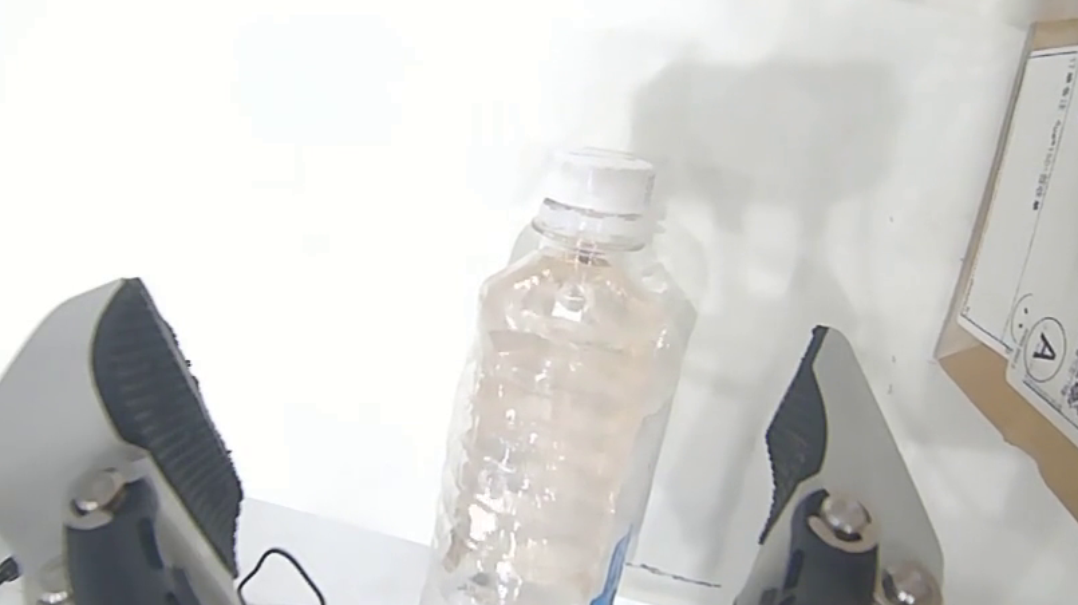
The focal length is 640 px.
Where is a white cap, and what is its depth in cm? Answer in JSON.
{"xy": [595, 180], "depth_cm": 16.1}
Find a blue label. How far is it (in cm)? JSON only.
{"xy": [619, 558], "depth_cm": 19.7}
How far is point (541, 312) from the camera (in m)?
0.168
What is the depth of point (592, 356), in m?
0.168
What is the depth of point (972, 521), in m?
0.211
